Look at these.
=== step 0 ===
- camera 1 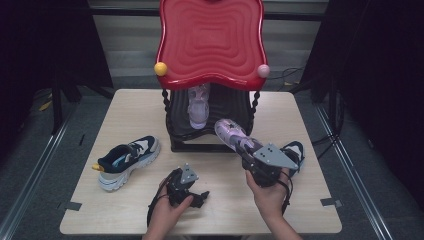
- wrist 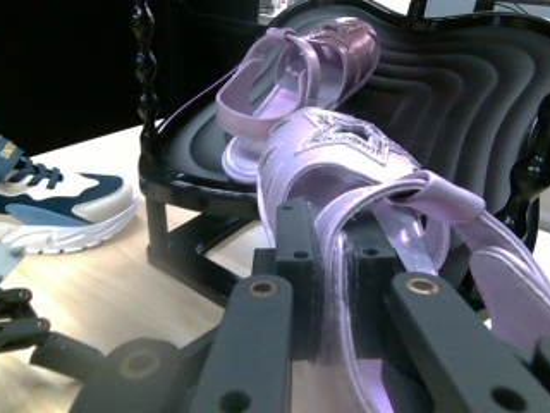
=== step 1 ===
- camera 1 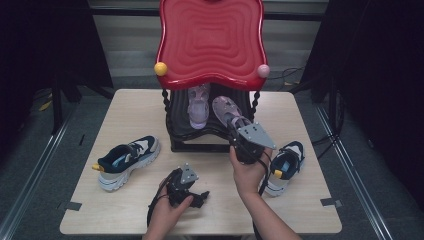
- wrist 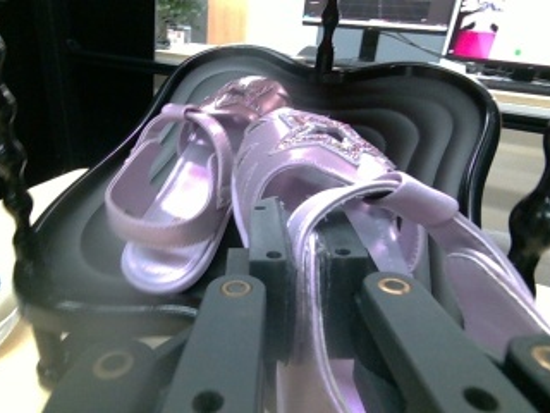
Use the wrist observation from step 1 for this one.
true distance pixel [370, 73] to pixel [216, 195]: 8.2 in.
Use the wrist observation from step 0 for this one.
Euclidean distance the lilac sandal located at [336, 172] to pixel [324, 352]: 2.2 in.
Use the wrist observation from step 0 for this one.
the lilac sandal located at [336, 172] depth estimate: 4.7 in.
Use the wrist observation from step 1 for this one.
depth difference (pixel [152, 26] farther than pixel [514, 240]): 47.7 in.
